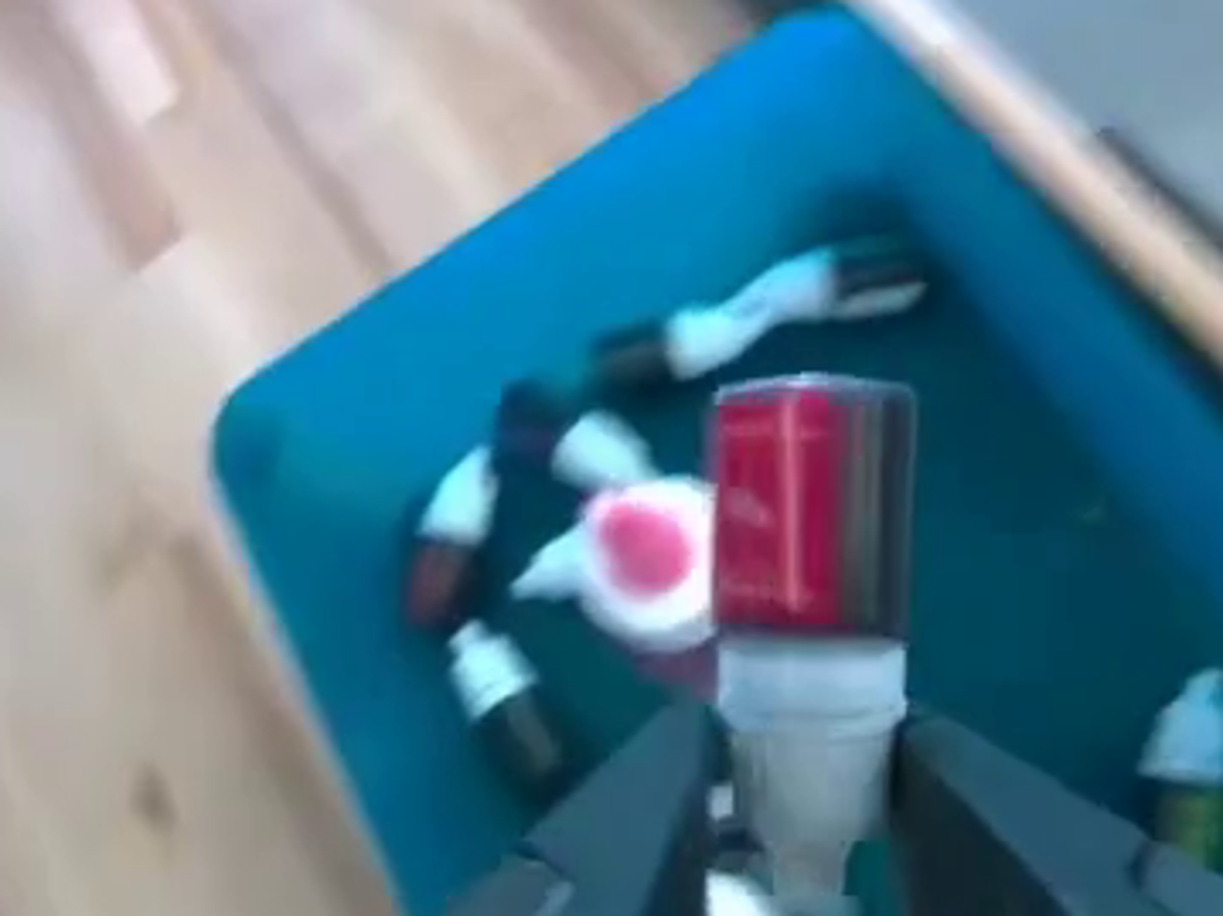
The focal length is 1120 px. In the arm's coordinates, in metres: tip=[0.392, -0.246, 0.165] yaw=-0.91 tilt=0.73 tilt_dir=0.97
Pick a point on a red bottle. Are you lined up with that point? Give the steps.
Red bottle: at (809, 512)
Going straight down, the gripper lands at: (826, 768)
Offset right in the image ≈ 0.003 m
Offset up in the image ≈ 0.018 m
Image right, in the arm's axes = (cos(yaw), sin(yaw)) = (cos(-0.91), sin(-0.91)) = (0.614, -0.790)
Image up, in the arm's axes = (-sin(yaw), cos(yaw)) = (0.790, 0.614)
Move = offset right × image right + offset up × image up = 0.003 × (0.614, -0.790) + 0.018 × (0.790, 0.614) = (0.016, 0.009) m
Goal = tip + move = (0.392, -0.246) + (0.016, 0.009) = (0.408, -0.237) m
Distance to move = √(0.016² + 0.009²) = 0.018 m
Lined up (within 0.02 m)? 0.018 < 0.02, so yes
